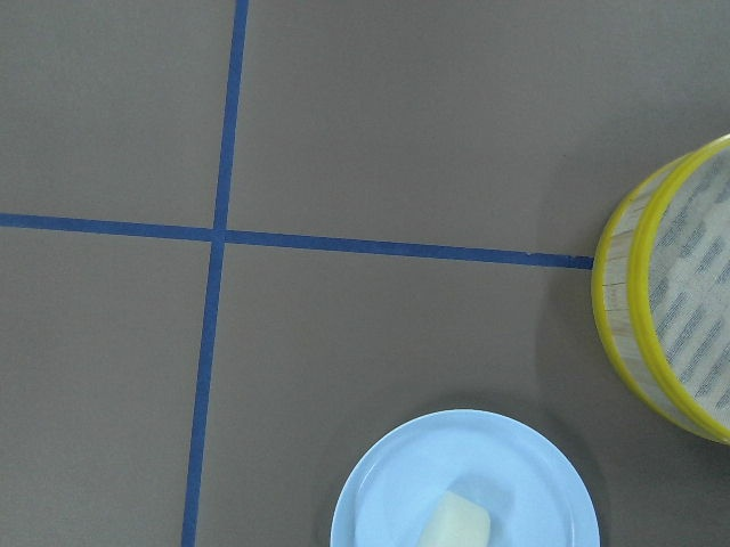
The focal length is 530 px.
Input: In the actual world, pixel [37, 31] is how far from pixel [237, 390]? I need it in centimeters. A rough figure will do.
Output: Around 32 centimeters.
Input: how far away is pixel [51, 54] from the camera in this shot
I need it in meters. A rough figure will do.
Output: I'd estimate 0.41 meters.
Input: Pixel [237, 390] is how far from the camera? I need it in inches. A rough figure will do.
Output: 15 inches or so.
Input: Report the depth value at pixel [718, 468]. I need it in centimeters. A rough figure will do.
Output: It's about 39 centimeters away.
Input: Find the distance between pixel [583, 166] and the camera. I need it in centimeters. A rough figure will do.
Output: About 40 centimeters from the camera.
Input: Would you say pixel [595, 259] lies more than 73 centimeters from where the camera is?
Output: no
